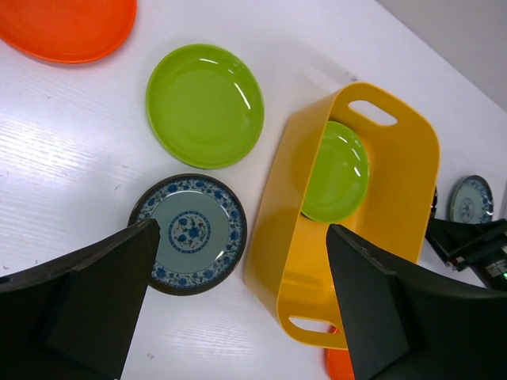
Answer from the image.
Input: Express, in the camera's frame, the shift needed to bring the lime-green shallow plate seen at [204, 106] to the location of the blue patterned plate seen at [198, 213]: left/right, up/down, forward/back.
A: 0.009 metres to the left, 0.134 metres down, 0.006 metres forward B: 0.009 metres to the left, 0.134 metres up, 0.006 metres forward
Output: A
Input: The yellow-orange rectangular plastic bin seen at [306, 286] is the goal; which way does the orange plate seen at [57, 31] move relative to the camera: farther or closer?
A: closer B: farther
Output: B
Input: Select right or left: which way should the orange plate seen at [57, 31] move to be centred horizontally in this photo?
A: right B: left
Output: A
